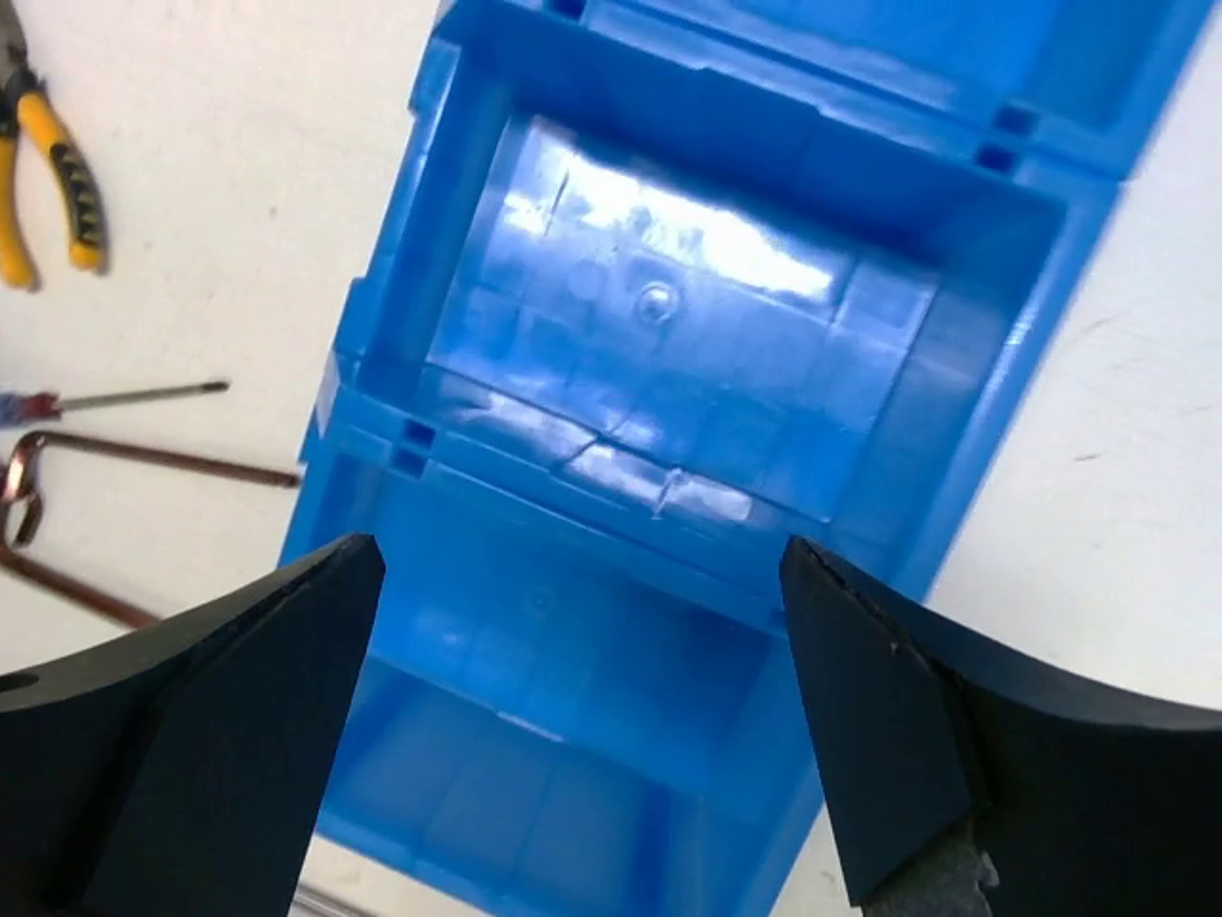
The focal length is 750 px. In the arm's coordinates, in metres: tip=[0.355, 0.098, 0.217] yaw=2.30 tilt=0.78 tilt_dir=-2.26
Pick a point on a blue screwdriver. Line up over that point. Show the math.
Blue screwdriver: at (23, 409)
Spot straight below the gripper: (660, 457)
Gap right in the picture ≈ -0.332 m
Gap up in the picture ≈ 0.016 m
Picture right, in the arm's axes = (cos(yaw), sin(yaw)) = (cos(2.30), sin(2.30)) = (-0.666, 0.746)
Picture up, in the arm's axes = (-sin(yaw), cos(yaw)) = (-0.746, -0.666)
Move = gap right × picture right + gap up × picture up = -0.332 × (-0.666, 0.746) + 0.016 × (-0.746, -0.666) = (0.209, -0.258) m
Target = tip + move = (0.355, 0.098) + (0.209, -0.258) = (0.564, -0.160) m
Distance to move = √(0.209² + (-0.258)²) = 0.332 m
Lined up before the move (within 0.02 m)? 0.332 ≥ 0.02, so no
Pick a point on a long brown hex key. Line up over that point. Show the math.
Long brown hex key: at (20, 488)
Spot straight below the gripper: (660, 457)
Gap right in the picture ≈ -0.345 m
Gap up in the picture ≈ -0.027 m
Picture right, in the arm's axes = (cos(yaw), sin(yaw)) = (cos(2.30), sin(2.30)) = (-0.666, 0.746)
Picture up, in the arm's axes = (-sin(yaw), cos(yaw)) = (-0.746, -0.666)
Move = gap right × picture right + gap up × picture up = -0.345 × (-0.666, 0.746) + (-0.027) × (-0.746, -0.666) = (0.250, -0.239) m
Target = tip + move = (0.355, 0.098) + (0.250, -0.239) = (0.605, -0.141) m
Distance to move = √(0.250² + (-0.239)²) = 0.346 m
Lined up before the move (within 0.02 m)? 0.346 ≥ 0.02, so no
